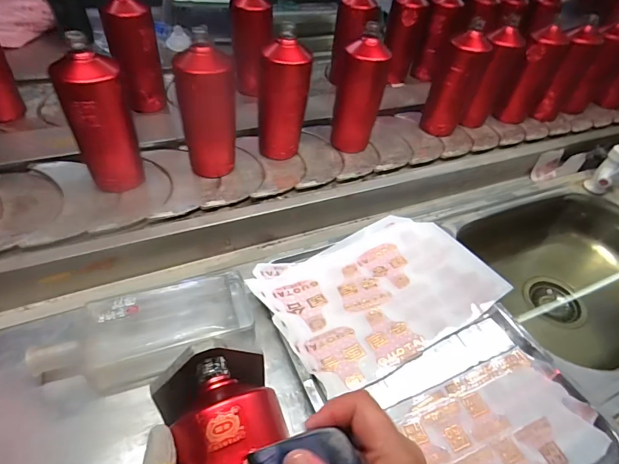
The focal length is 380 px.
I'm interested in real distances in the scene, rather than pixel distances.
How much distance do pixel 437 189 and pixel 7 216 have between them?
0.694 metres

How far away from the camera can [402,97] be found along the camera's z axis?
0.903 metres

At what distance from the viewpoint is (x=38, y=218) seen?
528 millimetres

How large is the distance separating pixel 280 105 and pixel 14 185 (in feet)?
1.384

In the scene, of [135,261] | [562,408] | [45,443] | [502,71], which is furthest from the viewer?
[502,71]

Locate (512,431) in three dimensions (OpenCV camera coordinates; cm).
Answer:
(21.4, 21.1, 39.7)

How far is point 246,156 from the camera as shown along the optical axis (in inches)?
26.69

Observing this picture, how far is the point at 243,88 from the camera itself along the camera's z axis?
803 millimetres

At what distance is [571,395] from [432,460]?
0.182 meters

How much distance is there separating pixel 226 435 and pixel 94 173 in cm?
45.6

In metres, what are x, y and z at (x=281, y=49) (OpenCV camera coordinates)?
(-0.041, -0.270, 0.558)

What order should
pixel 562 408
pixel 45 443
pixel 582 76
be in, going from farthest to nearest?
pixel 582 76 → pixel 562 408 → pixel 45 443

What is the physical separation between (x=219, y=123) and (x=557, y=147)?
68.0cm

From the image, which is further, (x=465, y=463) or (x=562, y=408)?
(x=562, y=408)

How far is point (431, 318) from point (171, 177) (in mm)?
450

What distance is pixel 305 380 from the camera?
1.312 feet

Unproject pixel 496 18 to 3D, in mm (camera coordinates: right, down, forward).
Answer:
(439, -503, 887)

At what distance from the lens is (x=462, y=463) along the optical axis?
1.204 feet

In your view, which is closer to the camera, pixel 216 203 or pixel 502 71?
pixel 216 203

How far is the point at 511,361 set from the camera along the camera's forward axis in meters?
0.455

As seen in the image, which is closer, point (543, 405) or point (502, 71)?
point (543, 405)

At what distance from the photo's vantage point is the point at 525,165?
30.93 inches

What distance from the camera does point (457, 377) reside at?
1.429 feet
